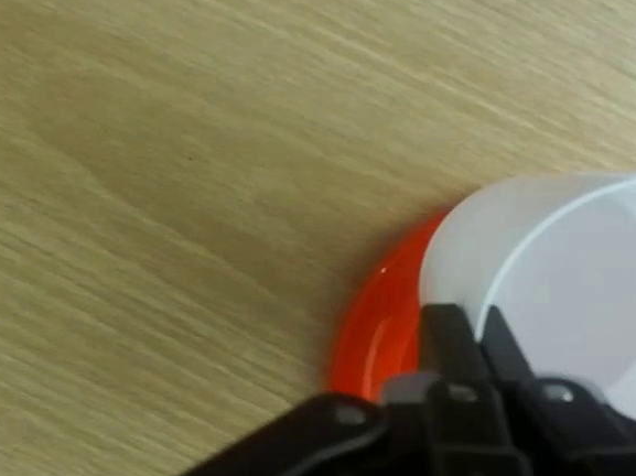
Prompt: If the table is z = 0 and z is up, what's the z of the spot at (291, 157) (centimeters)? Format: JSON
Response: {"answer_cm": 0.0}

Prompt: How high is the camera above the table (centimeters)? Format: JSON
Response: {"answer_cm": 27.8}

